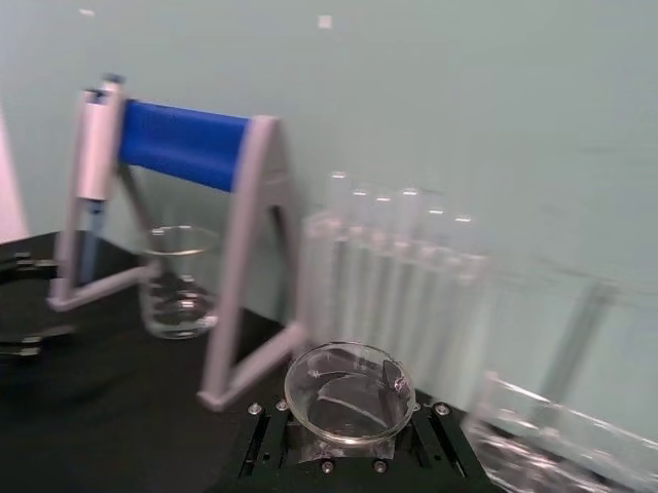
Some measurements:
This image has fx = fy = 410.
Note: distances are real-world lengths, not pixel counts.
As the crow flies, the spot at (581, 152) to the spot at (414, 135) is 13.2 centimeters.
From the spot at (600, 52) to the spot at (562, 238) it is 13.5 centimeters.
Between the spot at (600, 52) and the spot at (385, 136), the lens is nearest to the spot at (600, 52).
